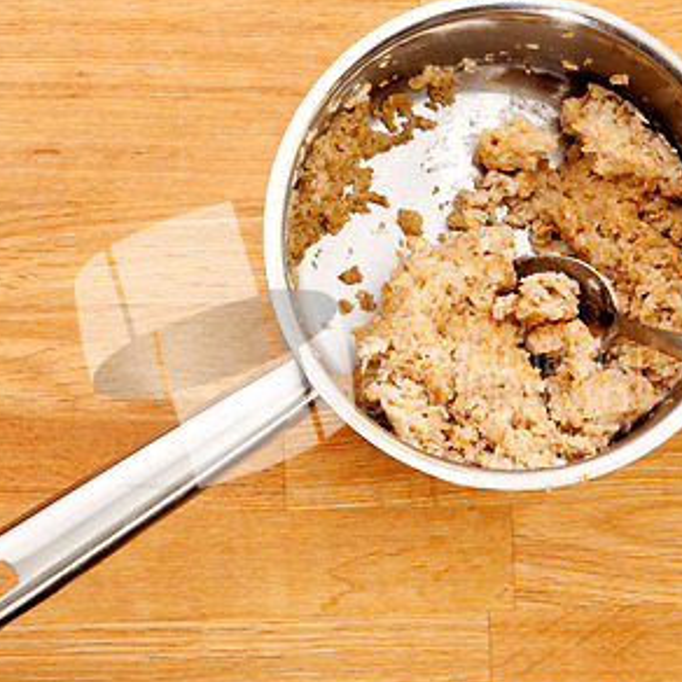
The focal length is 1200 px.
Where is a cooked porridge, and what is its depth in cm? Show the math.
Pixel: (531, 328)
Edges: (400, 435), (657, 136)
Span in pixels = sqrt((657 - 400)^2 + (435 - 136)^2) = 394 px
Physical span: about 15.3 cm
Distance from the camera = focal length * physical span / span in pixels = 1200 * 15.3 / 394 = 46.6 cm
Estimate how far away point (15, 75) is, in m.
0.511
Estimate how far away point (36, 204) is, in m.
0.509
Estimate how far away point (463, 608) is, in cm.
50.8
